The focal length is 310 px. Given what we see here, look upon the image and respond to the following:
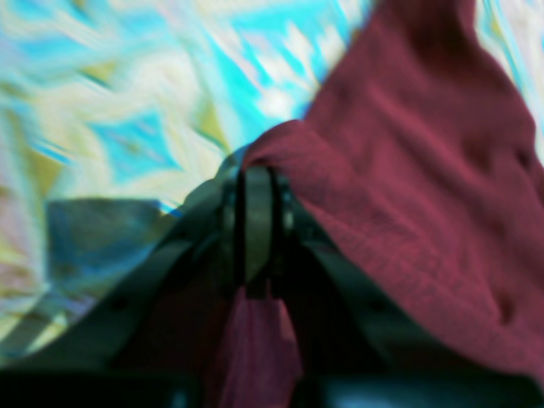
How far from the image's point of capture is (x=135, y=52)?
133 mm

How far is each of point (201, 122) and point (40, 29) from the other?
3.04 inches

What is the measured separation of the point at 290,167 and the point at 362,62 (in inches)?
2.89

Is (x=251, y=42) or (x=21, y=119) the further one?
(x=251, y=42)

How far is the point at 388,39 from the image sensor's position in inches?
6.60

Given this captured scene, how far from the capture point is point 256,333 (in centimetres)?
12.1

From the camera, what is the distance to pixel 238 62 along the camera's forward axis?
145mm

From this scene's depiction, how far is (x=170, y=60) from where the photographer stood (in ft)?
0.449

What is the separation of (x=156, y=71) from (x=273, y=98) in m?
0.054

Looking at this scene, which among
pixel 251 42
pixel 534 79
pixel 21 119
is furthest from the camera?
pixel 534 79

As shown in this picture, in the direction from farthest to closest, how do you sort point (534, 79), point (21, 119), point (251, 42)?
point (534, 79) → point (251, 42) → point (21, 119)

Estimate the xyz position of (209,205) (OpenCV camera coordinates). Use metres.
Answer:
(-0.020, 0.001, 0.096)

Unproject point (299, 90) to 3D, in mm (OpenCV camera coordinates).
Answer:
(13, -55, 151)

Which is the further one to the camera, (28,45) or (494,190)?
(494,190)

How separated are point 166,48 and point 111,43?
24mm

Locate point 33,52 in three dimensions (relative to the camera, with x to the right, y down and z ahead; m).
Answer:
(-0.099, -0.063, 0.122)

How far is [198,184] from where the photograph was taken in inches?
5.21

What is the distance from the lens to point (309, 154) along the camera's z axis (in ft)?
0.446

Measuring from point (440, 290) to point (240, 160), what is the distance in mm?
111

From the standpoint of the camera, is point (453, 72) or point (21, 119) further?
point (453, 72)

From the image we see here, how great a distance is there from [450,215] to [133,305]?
0.152 metres

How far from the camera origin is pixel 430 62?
0.169 meters

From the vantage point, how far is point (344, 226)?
0.141m
